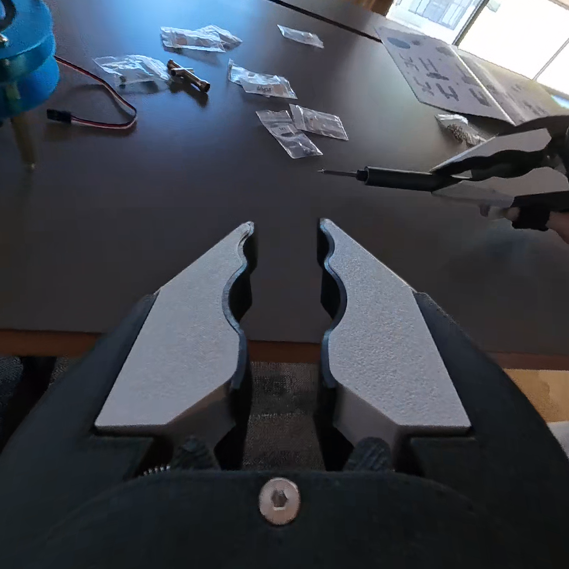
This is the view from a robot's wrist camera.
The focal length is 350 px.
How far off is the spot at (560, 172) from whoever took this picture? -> 27.8 centimetres
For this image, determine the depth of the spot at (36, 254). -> 18.6 centimetres
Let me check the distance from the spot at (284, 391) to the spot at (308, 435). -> 16.4 centimetres
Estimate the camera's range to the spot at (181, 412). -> 6.9 centimetres
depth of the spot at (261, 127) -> 32.0 centimetres
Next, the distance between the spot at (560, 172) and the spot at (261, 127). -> 25.8 centimetres
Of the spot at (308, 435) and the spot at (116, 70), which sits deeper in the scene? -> The spot at (308, 435)
